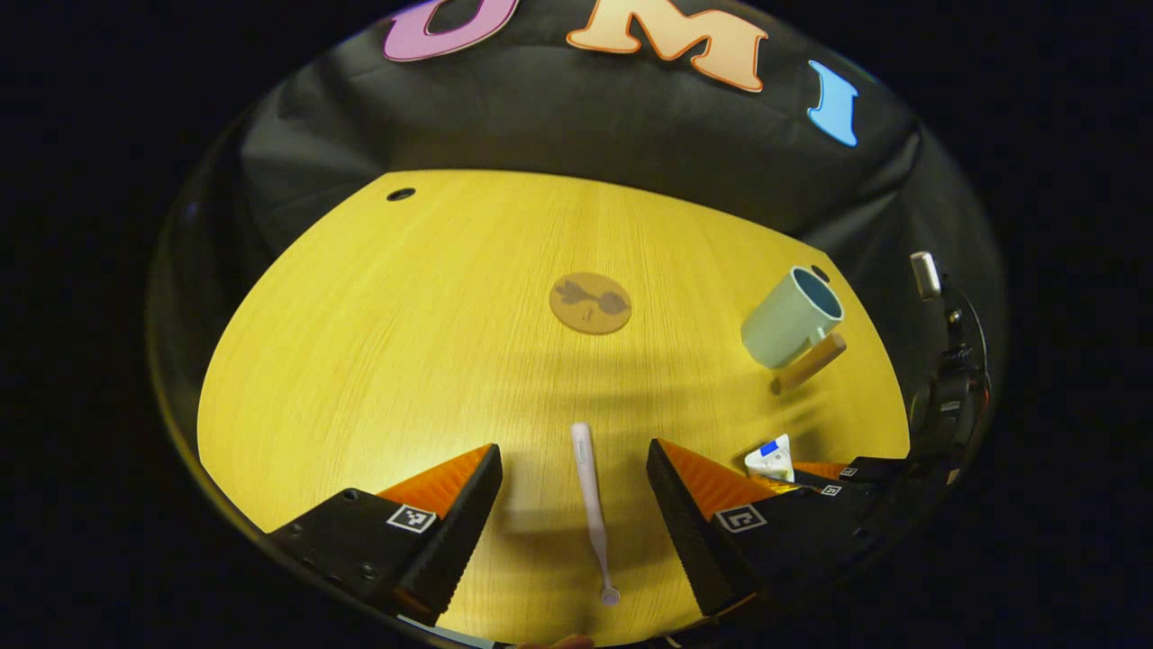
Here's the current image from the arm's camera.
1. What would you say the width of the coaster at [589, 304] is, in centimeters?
The coaster at [589, 304]: about 8.6 cm.
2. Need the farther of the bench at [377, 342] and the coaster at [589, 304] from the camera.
My answer is the coaster.
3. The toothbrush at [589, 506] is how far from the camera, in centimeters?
It's 16.5 cm away.
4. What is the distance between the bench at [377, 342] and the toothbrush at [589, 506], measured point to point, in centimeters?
Approximately 23.3 cm.
